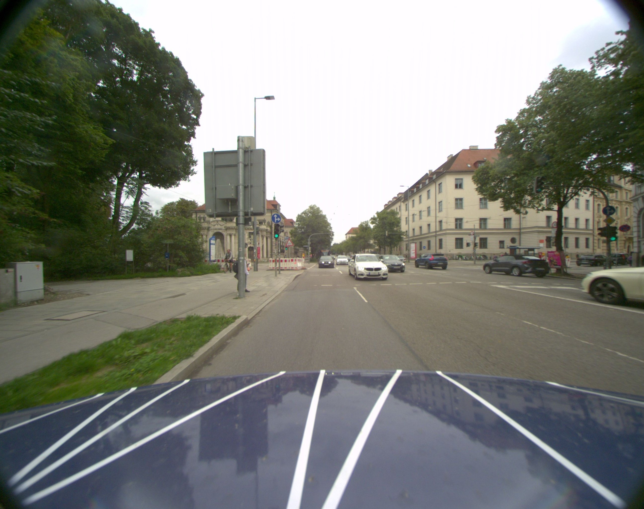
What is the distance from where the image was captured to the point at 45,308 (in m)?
6.75

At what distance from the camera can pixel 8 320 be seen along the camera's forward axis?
17.9 ft

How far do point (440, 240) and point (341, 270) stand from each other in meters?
37.0

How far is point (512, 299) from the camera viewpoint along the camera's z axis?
725 cm

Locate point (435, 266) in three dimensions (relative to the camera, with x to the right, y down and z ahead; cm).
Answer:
(1048, 90, 2103)

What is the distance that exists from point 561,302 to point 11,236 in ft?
49.4

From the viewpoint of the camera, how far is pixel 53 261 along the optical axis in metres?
14.2

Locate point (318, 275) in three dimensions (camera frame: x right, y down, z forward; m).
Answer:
(-0.32, 1.35, 16.09)

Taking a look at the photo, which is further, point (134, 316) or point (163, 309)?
point (163, 309)

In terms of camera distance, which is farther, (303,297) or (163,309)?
(303,297)

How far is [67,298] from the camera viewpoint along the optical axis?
8.16m

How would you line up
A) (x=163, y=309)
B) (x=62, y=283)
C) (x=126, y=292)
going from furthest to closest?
(x=62, y=283), (x=126, y=292), (x=163, y=309)

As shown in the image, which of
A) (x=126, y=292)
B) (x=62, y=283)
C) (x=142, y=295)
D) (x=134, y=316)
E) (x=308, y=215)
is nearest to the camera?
(x=134, y=316)

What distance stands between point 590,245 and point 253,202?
74.7m

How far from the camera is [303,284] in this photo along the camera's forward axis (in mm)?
11965

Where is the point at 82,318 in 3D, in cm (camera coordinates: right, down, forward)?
(-603, 152, 566)

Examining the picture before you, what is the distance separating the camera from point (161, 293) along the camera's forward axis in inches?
363

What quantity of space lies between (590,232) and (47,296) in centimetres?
8087

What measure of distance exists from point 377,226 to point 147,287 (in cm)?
5603

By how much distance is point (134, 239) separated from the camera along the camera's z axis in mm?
15181

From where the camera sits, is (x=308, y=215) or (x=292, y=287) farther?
(x=308, y=215)

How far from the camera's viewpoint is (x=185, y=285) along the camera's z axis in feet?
36.1

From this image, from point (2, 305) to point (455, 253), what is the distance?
54.0m
